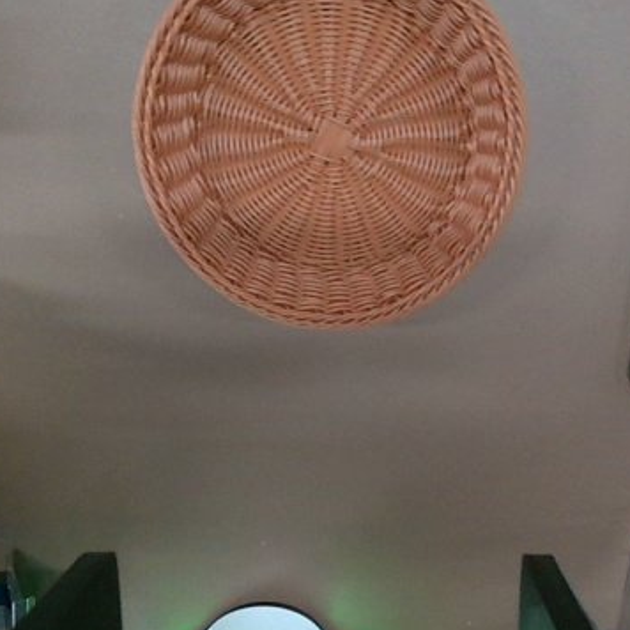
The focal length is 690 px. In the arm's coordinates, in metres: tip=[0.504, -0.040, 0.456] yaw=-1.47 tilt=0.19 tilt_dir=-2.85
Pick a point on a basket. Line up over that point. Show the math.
Basket: at (186, 213)
Where the gripper would land: (338, 224)
Error right in the image ≈ -0.120 m
Error up in the image ≈ 0.016 m
Image right, in the arm's axes = (cos(yaw), sin(yaw)) = (cos(-1.47), sin(-1.47)) = (0.101, -0.995)
Image up, in the arm's axes = (-sin(yaw), cos(yaw)) = (0.995, 0.101)
Move = error right * image right + error up * image up = -0.120 * (0.101, -0.995) + 0.016 * (0.995, 0.101) = (0.004, 0.121) m
Target = tip + move = (0.504, -0.040) + (0.004, 0.121) = (0.508, 0.081) m
Length of the move = sqrt(0.004^2 + 0.121^2) = 0.121 m
Lined up before moving (within 0.02 m)? 0.121 >= 0.02, so no
